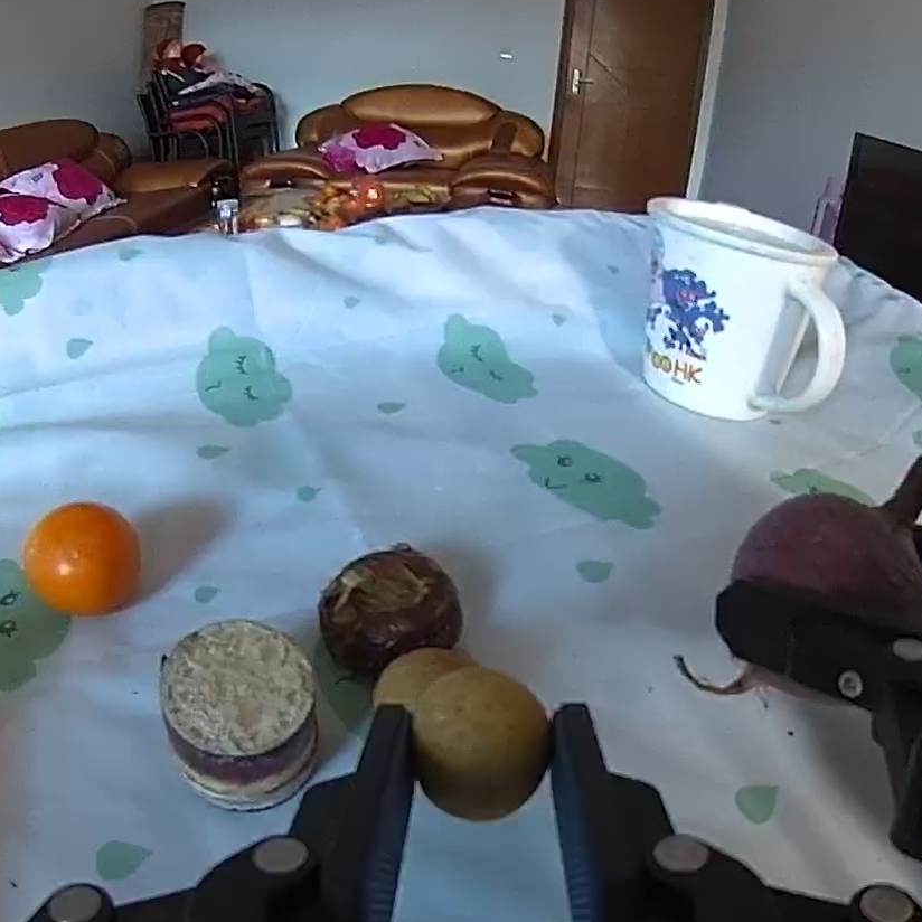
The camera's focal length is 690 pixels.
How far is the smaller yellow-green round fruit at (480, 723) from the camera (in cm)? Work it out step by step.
Actual size ≈ 2.6 cm
Edge pixels: (480, 667), (480, 819)
Apparent size = 819 - 667 = 152 px
Distance = focal length * actual size / apparent size = 690 * 2.6 / 152 = 11.8 cm
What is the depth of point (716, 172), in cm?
341.7
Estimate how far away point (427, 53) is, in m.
3.23
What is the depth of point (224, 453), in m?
0.26
